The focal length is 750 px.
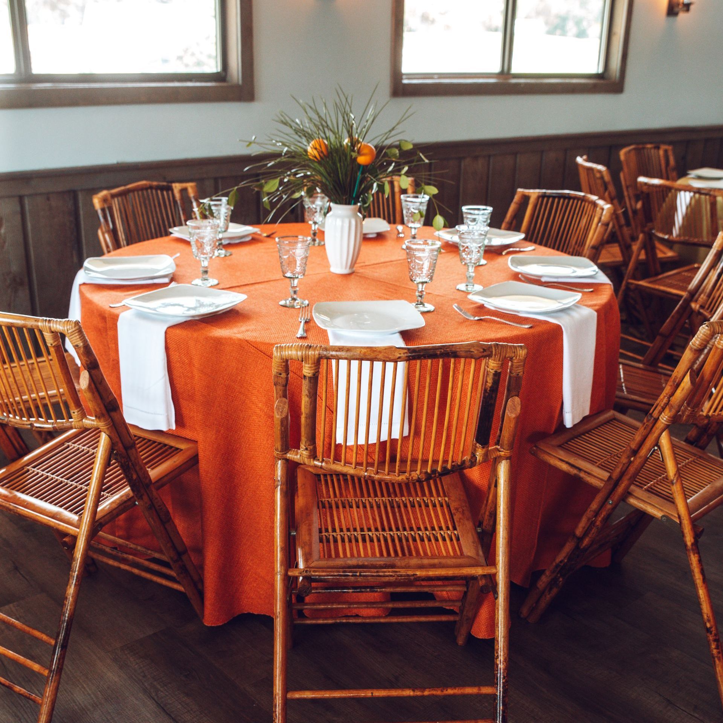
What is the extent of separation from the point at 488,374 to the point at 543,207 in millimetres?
1958

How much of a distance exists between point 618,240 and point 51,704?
11.1 ft

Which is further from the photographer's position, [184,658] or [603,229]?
[603,229]

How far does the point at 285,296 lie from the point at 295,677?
96 cm

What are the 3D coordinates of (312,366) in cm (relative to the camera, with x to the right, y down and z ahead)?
(-9, 1, 133)

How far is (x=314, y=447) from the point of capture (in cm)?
145

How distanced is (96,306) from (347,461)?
2.54ft

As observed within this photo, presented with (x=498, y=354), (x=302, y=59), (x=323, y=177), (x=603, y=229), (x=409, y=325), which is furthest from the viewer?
(x=302, y=59)

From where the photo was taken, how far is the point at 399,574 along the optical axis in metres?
1.44

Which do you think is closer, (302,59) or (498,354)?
(498,354)

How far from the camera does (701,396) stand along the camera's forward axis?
158 cm

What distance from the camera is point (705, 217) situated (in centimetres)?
362

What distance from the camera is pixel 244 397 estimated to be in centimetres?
173

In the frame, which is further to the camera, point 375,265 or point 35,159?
point 35,159

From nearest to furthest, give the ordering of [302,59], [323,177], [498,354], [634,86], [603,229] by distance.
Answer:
[498,354] < [323,177] < [603,229] < [302,59] < [634,86]

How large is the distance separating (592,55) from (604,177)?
1.88 m

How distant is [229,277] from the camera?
86.7 inches

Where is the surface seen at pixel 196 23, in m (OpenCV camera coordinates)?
(-0.75, -1.54, 3.43)

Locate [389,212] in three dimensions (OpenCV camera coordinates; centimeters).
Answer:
(13, -68, 342)

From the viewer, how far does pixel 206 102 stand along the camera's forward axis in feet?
11.2

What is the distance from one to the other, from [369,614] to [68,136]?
91.1 inches

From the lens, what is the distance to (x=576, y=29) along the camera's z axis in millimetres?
4820

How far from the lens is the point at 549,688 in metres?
1.78
